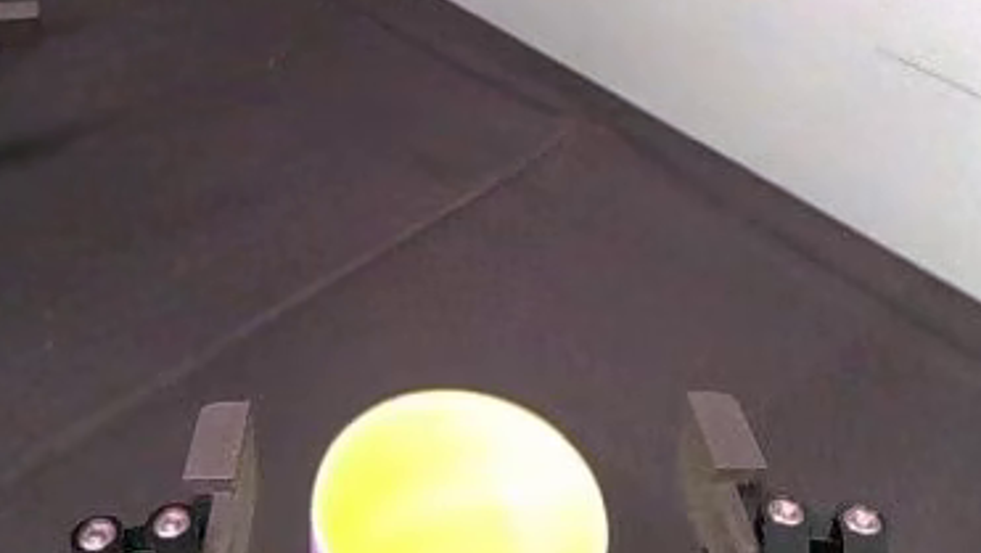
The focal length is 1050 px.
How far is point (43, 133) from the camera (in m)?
0.472
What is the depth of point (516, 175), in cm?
47.7
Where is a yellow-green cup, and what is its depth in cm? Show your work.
Location: (458, 522)
Edges: (312, 536), (603, 503)
Span in pixels = √((603 − 312)² + (536 − 503)²) = 293 px
Physical span ≈ 6.4 cm
Depth = focal length × physical span ÷ span in pixels = 1050 × 6.4 ÷ 293 = 22.9 cm
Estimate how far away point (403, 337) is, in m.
0.391
